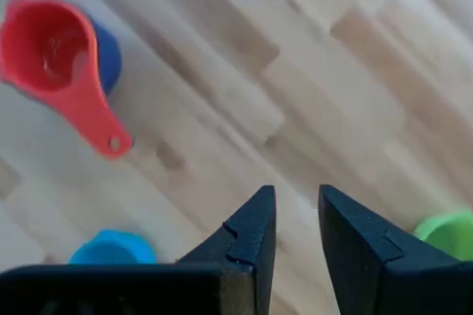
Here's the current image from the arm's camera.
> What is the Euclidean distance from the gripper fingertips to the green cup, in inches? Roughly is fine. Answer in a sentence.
It measures 10 inches.
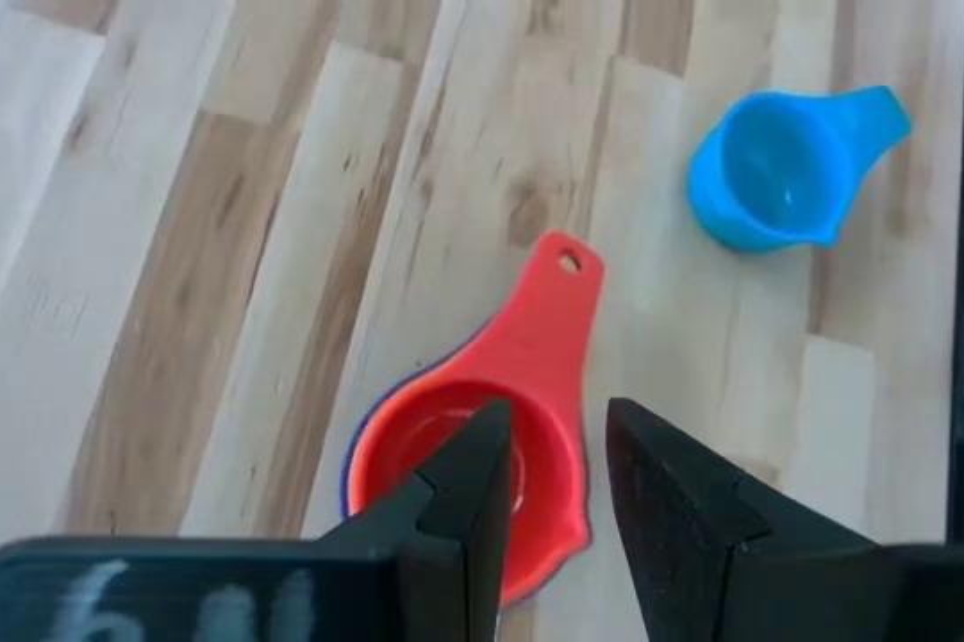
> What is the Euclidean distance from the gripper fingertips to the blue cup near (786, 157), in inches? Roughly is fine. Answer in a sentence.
It measures 10 inches.
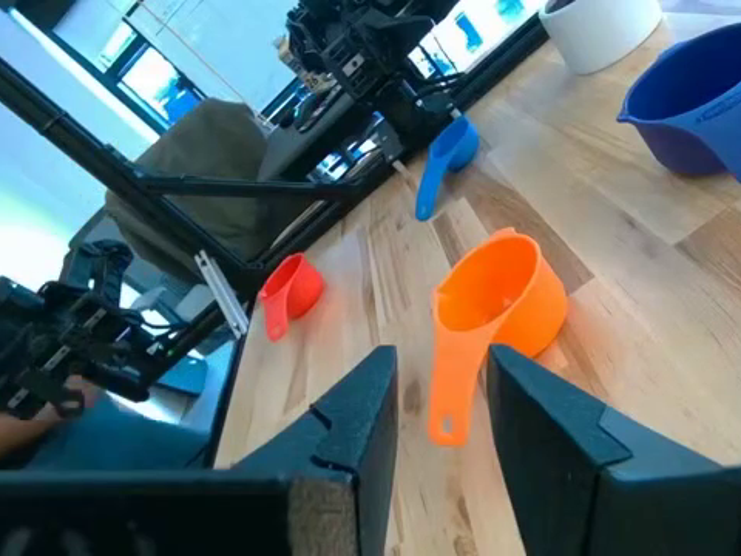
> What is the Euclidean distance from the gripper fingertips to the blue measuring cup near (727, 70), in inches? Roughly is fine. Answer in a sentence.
It measures 13 inches.
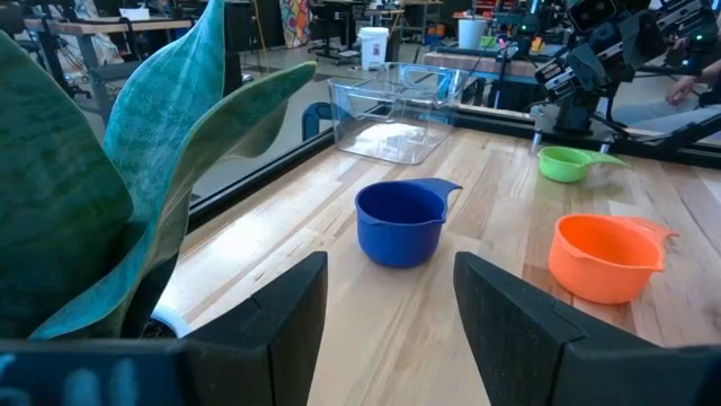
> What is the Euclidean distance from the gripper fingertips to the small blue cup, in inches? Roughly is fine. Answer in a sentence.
It measures 11 inches.
